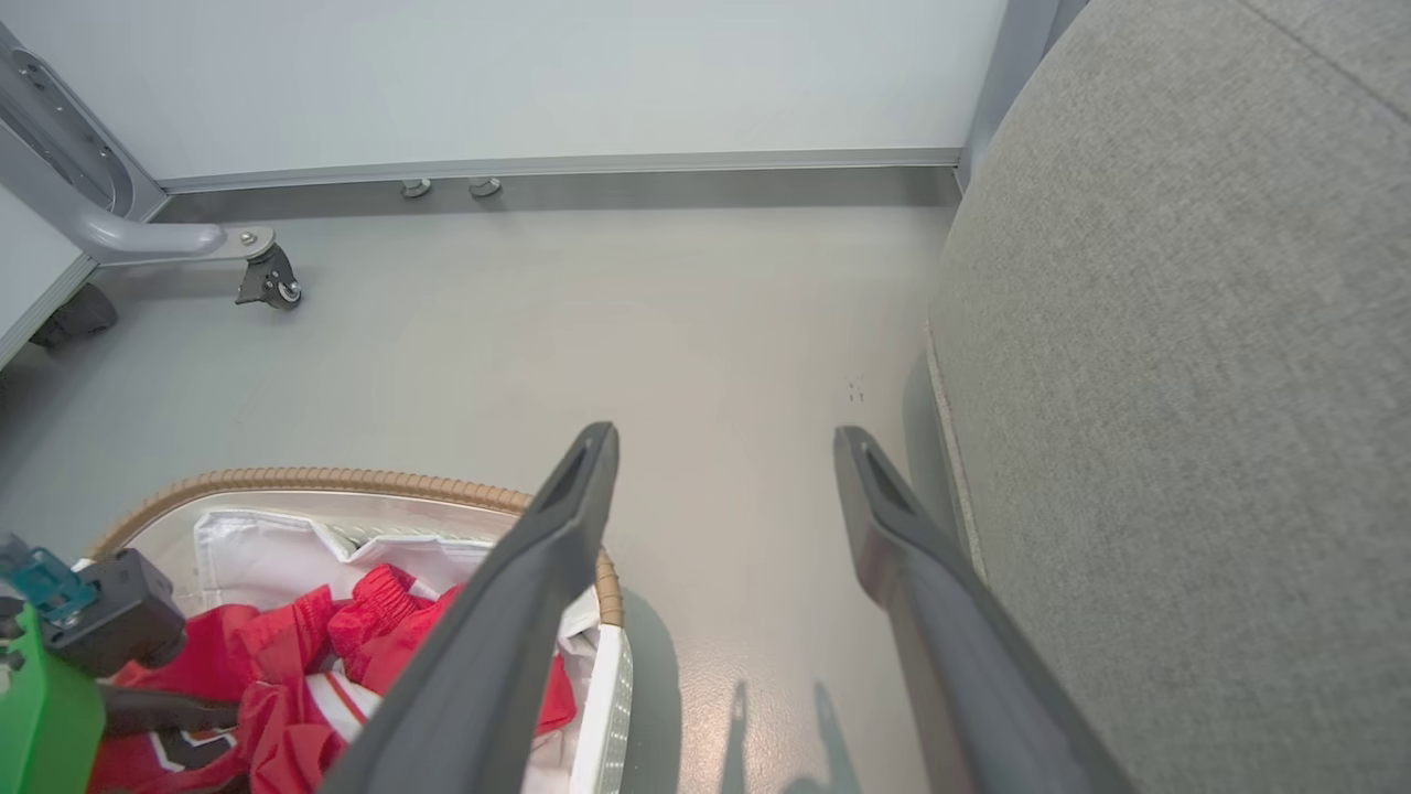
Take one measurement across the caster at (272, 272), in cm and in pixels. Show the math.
Physical span ≈ 6.7 cm
Edges: (268, 303), (276, 244)
Span in pixels = √((276 − 268)² + (303 − 244)²) = 60 px
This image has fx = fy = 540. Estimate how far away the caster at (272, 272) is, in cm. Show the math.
Distance from the camera = focal length × physical span / span in pixels = 540 × 6.7 / 60 = 60.3 cm
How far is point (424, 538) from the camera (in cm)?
31.8
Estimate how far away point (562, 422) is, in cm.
49.5
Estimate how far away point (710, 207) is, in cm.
65.1
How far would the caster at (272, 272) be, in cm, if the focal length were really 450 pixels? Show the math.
Distance from the camera = focal length × physical span / span in pixels = 450 × 6.7 / 60 = 50.2 cm
